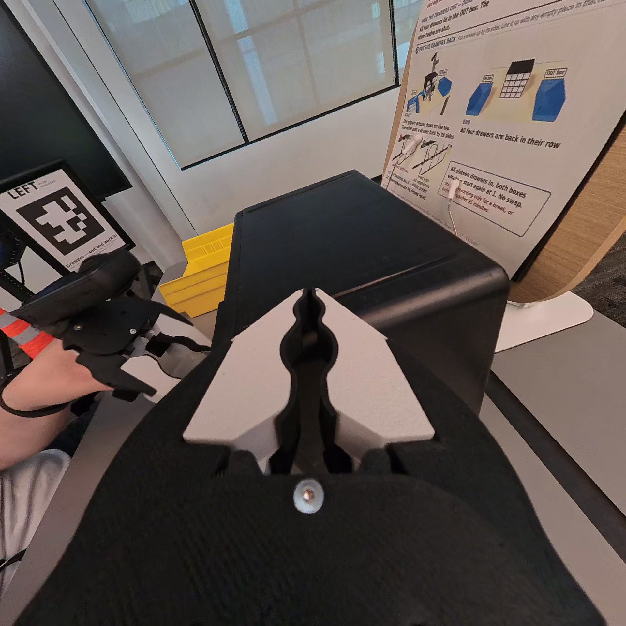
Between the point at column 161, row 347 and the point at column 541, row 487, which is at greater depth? point at column 161, row 347
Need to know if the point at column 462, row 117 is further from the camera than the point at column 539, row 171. yes
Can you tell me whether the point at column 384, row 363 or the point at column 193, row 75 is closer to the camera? point at column 384, row 363
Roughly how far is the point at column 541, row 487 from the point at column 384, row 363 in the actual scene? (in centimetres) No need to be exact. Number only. 26
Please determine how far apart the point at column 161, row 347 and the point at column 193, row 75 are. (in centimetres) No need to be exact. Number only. 292
